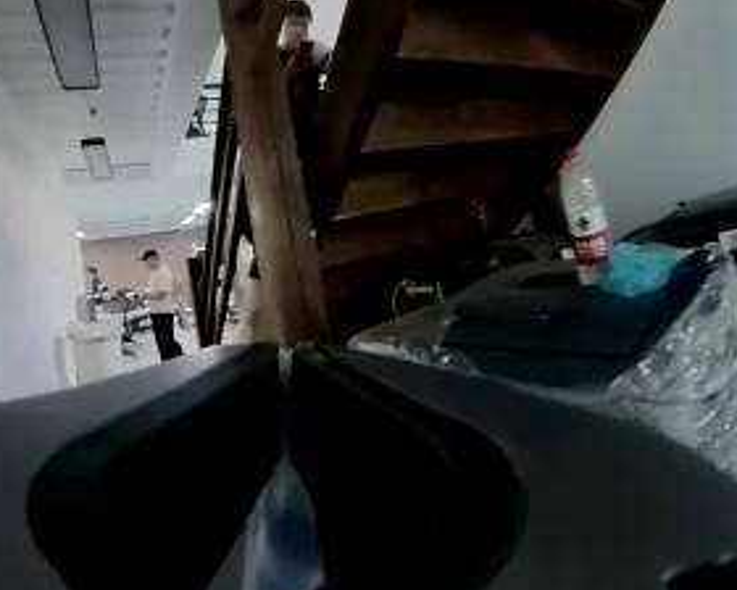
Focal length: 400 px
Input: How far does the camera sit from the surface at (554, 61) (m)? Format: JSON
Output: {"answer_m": 1.07}
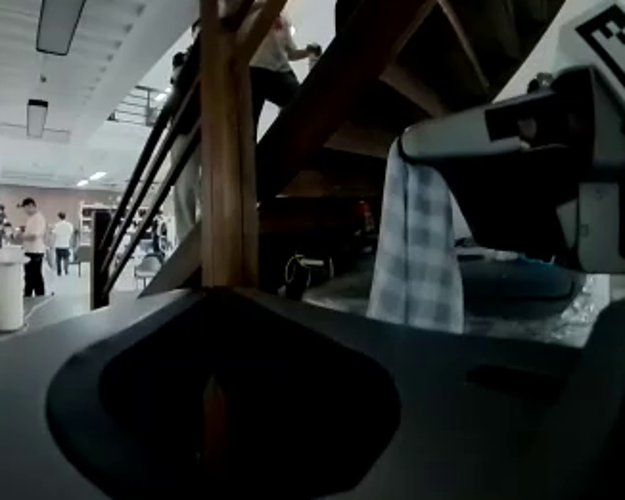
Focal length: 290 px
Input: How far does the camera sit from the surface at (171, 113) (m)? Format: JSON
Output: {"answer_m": 1.26}
